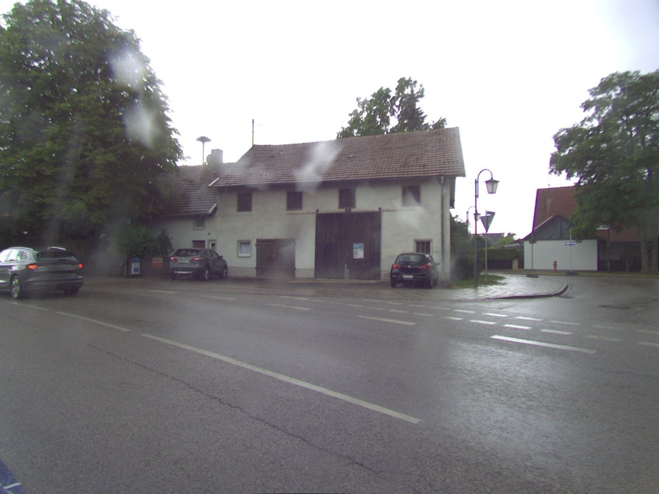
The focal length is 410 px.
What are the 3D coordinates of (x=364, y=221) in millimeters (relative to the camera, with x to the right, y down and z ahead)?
(1839, -1319, 22081)

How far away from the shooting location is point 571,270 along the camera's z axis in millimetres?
37817

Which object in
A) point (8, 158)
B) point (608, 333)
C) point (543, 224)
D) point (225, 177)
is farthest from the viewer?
point (543, 224)

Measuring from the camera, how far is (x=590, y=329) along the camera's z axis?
25.5ft

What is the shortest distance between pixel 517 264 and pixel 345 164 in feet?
79.8

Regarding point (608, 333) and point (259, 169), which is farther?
point (259, 169)

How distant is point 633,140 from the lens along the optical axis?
30.3 meters

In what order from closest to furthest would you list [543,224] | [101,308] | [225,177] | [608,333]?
[608,333] → [101,308] → [225,177] → [543,224]

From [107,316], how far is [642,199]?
33425mm

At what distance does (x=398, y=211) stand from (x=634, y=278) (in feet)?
69.5

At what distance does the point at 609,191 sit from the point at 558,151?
4839mm

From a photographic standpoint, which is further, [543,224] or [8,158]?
[543,224]

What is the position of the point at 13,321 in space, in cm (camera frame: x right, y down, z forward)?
(-681, 157, 847)

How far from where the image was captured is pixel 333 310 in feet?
33.4

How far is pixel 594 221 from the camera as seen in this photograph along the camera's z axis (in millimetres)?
32117

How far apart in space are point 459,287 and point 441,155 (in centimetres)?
784

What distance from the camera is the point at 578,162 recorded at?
101 ft

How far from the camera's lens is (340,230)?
22.4 meters

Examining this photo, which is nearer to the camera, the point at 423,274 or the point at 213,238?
the point at 423,274

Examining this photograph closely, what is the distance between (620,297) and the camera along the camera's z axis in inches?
556

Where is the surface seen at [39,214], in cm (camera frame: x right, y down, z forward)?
(-1415, -153, 1924)

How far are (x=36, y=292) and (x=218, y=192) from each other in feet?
45.7

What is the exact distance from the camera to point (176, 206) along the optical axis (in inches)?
1001
